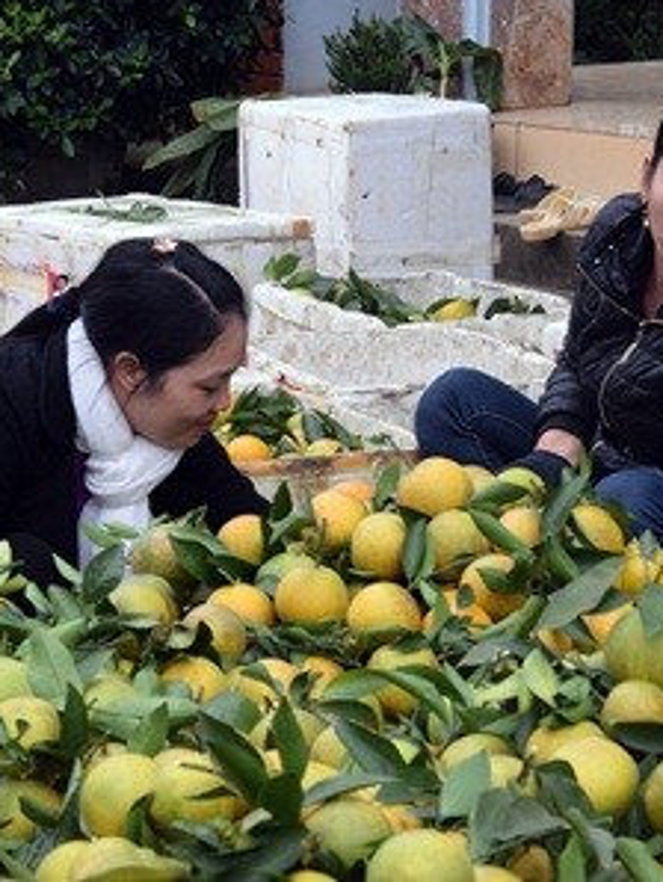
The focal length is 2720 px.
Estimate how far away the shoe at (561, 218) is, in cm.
811.7
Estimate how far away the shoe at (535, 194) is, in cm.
866.0
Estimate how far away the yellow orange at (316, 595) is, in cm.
300.6
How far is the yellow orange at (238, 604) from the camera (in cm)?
300.2
